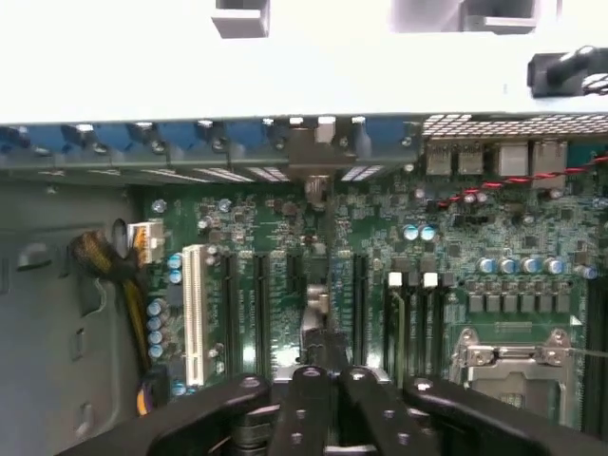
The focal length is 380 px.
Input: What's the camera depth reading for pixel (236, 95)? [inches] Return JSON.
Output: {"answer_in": 3.2}
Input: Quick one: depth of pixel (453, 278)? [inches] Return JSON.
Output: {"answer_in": 8.4}
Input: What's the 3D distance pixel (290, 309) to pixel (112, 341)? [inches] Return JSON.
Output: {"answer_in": 4.1}
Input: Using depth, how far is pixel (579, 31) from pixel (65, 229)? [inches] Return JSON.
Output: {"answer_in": 12.6}
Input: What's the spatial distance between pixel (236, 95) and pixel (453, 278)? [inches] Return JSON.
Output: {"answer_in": 6.9}
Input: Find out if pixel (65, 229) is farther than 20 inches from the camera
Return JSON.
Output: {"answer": false}
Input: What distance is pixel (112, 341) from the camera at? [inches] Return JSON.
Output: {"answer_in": 8.4}
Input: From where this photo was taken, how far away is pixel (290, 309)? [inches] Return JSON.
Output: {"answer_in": 9.3}
